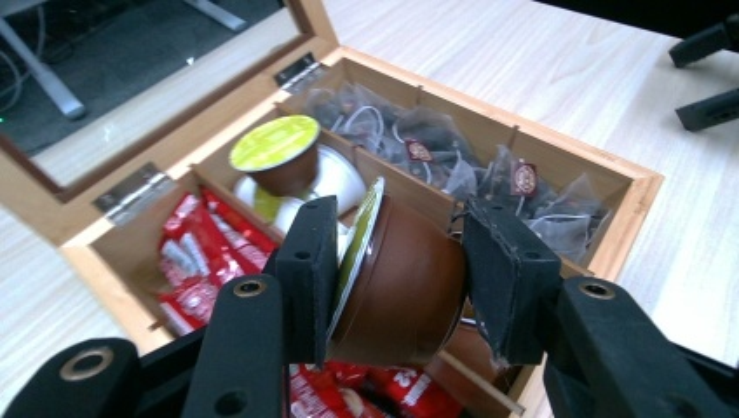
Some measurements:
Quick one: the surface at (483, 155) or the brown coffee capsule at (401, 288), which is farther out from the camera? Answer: the surface at (483, 155)
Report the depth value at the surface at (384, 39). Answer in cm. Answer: roughly 43 centimeters
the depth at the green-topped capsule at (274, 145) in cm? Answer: roughly 21 centimeters
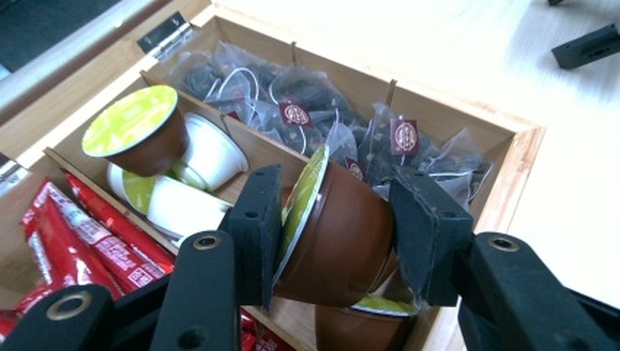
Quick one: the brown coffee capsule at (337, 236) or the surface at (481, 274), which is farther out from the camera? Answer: the brown coffee capsule at (337, 236)
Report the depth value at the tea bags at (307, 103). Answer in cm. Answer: roughly 20 centimeters
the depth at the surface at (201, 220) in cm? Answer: roughly 17 centimeters
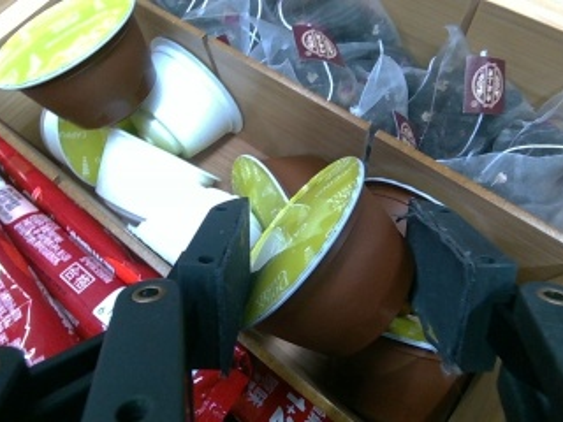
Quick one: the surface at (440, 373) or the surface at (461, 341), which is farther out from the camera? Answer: the surface at (440, 373)
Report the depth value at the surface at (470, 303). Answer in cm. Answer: roughly 7 centimeters
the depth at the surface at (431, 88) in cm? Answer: roughly 15 centimeters
